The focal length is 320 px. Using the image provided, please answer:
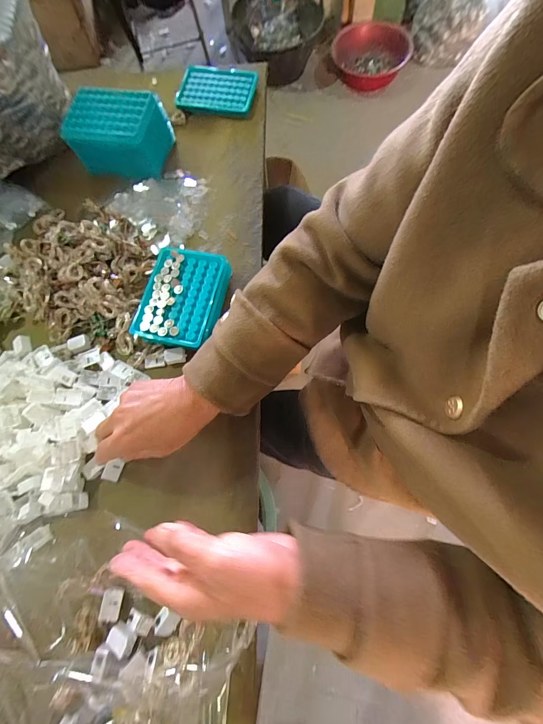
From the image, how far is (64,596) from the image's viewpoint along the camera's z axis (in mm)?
309

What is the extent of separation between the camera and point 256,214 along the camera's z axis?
1.585ft

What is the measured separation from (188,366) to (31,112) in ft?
1.54

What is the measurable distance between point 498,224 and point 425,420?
0.427ft

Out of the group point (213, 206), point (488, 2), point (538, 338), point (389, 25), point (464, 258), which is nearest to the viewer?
point (538, 338)

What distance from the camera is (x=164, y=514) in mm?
365

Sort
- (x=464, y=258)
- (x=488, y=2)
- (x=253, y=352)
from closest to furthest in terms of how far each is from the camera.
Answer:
(x=464, y=258)
(x=253, y=352)
(x=488, y=2)

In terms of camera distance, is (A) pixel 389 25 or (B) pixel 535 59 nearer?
(B) pixel 535 59

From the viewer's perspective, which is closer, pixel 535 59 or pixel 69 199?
pixel 535 59

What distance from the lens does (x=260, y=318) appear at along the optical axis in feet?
0.97

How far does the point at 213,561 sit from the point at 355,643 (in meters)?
0.11

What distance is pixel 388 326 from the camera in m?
0.24

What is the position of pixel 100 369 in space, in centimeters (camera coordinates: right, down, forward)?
(-22.2, 1.0, 41.2)

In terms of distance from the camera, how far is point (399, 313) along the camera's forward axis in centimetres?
21.9

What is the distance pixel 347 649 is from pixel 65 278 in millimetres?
487

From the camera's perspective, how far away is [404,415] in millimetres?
236

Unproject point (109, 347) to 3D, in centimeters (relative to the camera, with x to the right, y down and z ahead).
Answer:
(-22.1, -2.0, 43.1)

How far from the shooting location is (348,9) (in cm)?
154.2

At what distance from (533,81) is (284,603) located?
295 mm

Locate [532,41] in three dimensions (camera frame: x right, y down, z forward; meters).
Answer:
(0.106, -0.130, 0.128)

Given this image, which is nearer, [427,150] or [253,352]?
[427,150]

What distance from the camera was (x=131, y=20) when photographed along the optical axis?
154.1cm

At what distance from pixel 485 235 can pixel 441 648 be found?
257 millimetres
